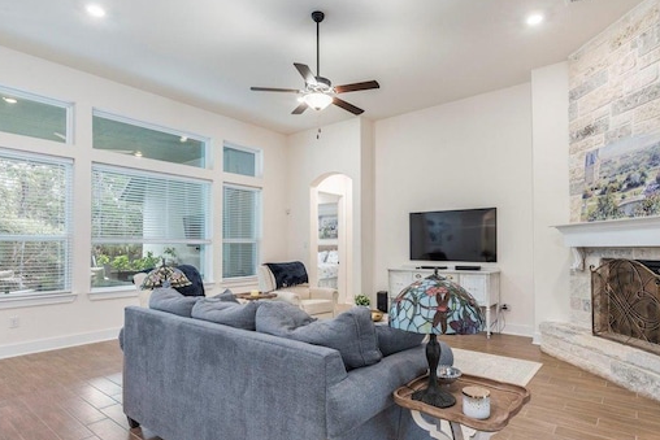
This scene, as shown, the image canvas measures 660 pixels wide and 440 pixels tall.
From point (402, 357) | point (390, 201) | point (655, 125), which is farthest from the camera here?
point (390, 201)

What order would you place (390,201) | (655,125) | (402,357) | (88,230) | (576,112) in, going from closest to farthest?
1. (402,357)
2. (655,125)
3. (576,112)
4. (88,230)
5. (390,201)

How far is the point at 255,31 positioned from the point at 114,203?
3071 millimetres

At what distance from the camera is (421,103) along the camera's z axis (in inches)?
227

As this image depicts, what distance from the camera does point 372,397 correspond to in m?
1.53

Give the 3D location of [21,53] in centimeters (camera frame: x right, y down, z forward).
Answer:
(-345, -186, 457)

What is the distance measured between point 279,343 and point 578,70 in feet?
14.8

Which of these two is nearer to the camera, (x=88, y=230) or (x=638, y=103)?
(x=638, y=103)

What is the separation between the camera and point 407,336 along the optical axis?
6.33ft

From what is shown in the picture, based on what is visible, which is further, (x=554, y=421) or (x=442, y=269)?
(x=442, y=269)

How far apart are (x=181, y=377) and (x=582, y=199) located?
13.7ft

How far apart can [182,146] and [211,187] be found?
0.75m

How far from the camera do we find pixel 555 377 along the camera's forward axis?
131 inches

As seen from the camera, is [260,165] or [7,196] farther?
[260,165]

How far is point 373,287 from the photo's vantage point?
6397 mm

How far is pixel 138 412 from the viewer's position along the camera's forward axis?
8.02 feet

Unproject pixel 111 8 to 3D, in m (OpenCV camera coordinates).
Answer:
(-1.94, -1.88, 3.61)

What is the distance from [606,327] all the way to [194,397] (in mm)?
3929

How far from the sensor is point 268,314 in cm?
189

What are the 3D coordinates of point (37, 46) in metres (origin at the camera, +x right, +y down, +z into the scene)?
(-3.15, -1.87, 4.39)

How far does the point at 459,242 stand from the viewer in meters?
5.47

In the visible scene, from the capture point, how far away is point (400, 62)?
4510 millimetres

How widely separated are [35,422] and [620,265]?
16.6 ft
